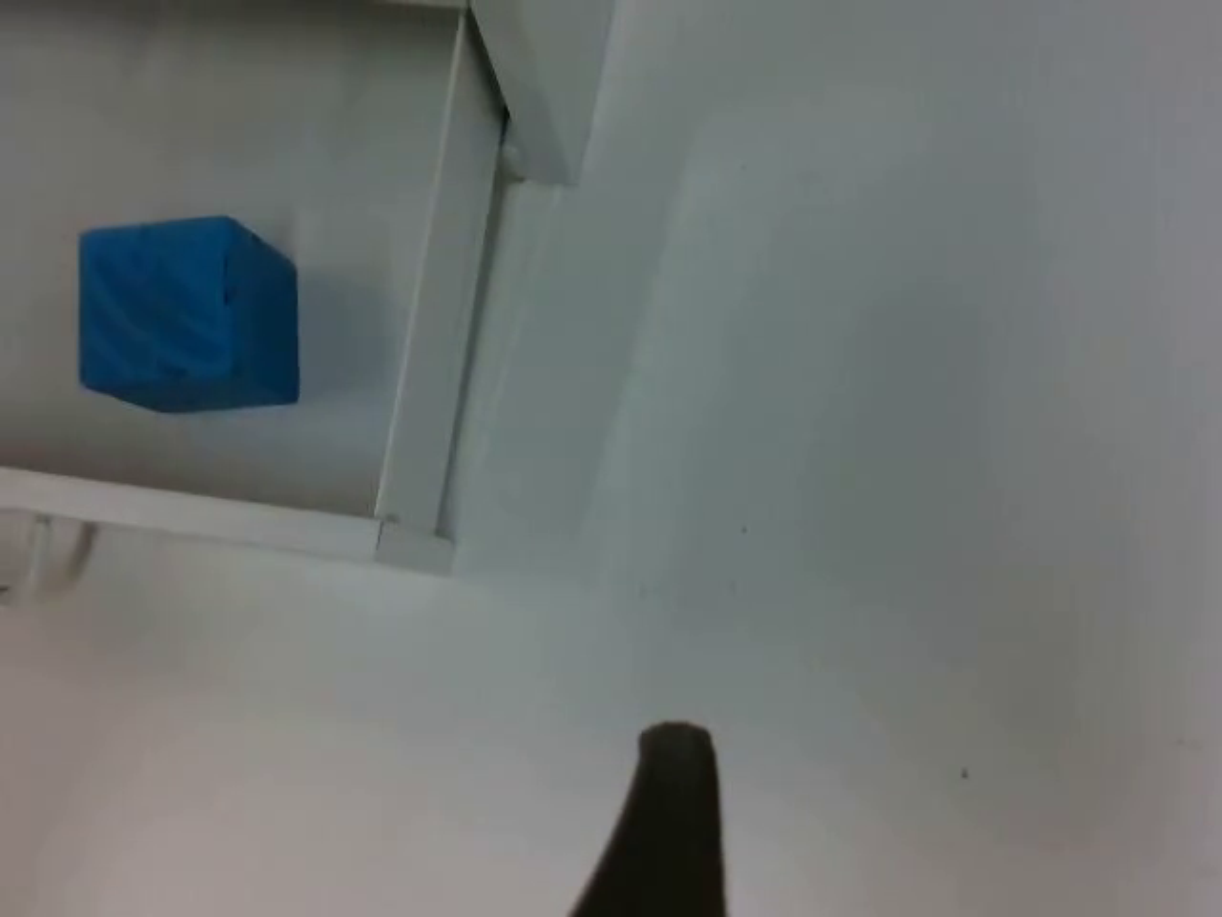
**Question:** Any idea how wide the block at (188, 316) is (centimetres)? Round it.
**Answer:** about 7cm

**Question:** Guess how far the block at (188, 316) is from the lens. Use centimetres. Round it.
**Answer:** about 36cm

